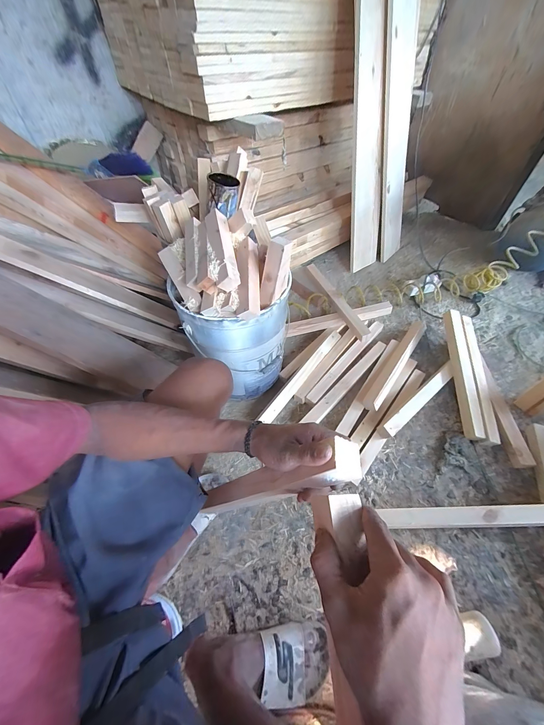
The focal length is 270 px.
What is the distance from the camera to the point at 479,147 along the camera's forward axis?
4.510 feet

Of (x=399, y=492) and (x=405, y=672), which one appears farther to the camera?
(x=399, y=492)

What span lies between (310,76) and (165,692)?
1609 mm

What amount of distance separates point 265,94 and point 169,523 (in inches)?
49.83

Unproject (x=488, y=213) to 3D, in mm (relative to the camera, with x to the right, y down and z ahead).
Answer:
(1191, -819, 1471)

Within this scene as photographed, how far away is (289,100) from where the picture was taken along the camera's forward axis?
958 mm

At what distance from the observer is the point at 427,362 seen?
92.7cm

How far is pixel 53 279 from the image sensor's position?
770 mm

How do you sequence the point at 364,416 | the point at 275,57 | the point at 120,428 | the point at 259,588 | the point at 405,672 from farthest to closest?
the point at 275,57
the point at 364,416
the point at 259,588
the point at 120,428
the point at 405,672

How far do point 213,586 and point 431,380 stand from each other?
0.78 m

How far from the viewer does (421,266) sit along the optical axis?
128.6cm

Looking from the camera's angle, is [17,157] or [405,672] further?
[17,157]

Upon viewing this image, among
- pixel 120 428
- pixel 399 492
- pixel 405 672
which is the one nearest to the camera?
pixel 405 672

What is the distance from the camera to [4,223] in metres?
0.84

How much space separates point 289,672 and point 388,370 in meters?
0.73

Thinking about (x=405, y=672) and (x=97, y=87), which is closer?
(x=405, y=672)

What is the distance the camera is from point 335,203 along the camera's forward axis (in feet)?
4.07

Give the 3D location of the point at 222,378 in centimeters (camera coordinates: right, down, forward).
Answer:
(-8.9, 2.9, 48.0)

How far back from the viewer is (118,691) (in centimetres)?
30.2

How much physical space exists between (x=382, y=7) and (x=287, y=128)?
1.402 ft

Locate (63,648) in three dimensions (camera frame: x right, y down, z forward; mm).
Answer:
(-205, 280, 263)

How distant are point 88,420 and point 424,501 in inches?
29.15

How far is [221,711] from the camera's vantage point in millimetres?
349
